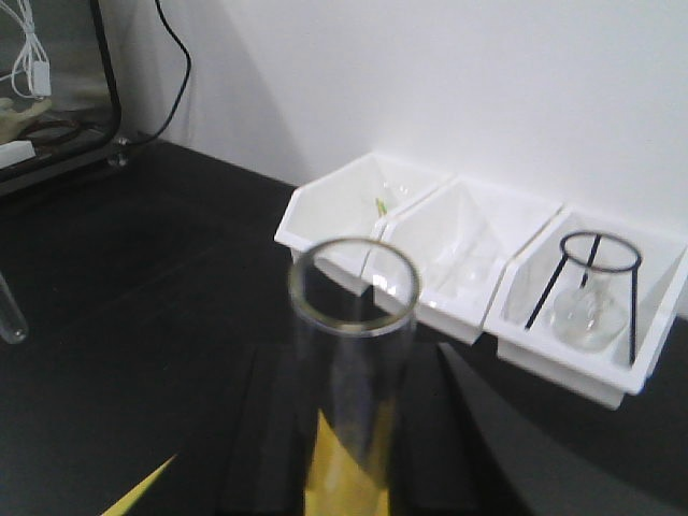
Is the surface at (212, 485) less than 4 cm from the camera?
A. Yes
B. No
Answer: B. No
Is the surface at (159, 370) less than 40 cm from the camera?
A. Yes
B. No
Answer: B. No
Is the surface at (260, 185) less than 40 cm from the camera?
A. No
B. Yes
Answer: A. No
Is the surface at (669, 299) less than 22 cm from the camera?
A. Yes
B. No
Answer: B. No
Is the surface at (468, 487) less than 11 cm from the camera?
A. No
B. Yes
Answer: B. Yes
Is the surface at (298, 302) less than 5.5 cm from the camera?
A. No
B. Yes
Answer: A. No
